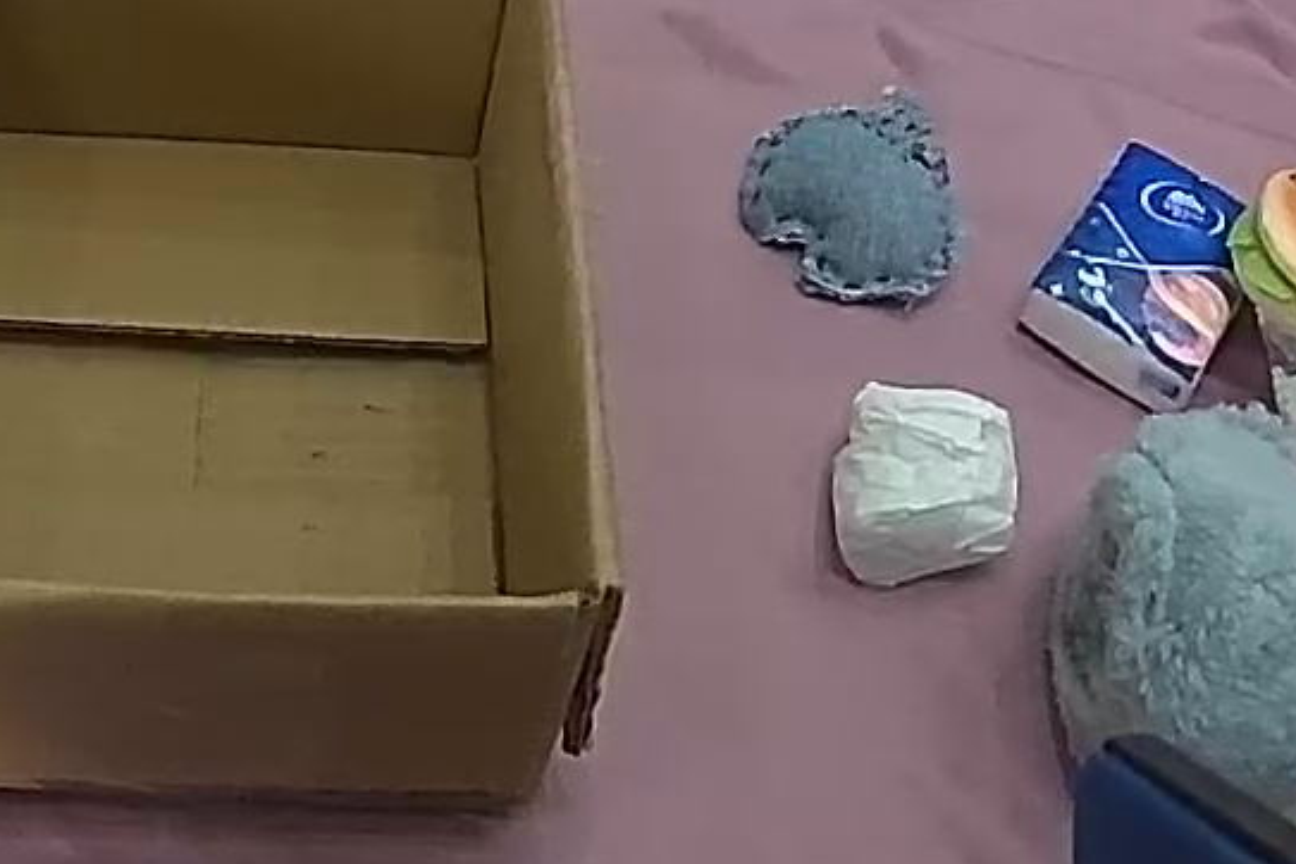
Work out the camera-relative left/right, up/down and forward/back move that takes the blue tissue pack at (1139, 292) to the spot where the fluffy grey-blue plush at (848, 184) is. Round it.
Left by 8 cm, up by 3 cm, forward by 2 cm.
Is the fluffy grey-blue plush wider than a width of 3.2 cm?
Yep.
